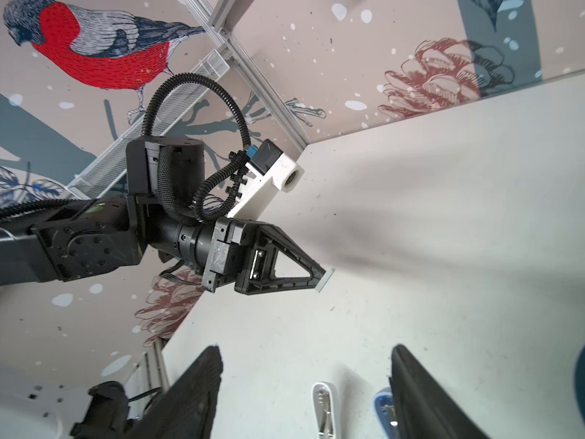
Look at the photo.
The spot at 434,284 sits 28.6 centimeters from the camera.
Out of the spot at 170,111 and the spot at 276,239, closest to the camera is the spot at 276,239.
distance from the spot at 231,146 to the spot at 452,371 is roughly 73.4 centimeters
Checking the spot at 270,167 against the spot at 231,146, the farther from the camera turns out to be the spot at 231,146.
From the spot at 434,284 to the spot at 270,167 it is 23.0 centimeters.
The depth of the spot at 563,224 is 23.4 centimeters.
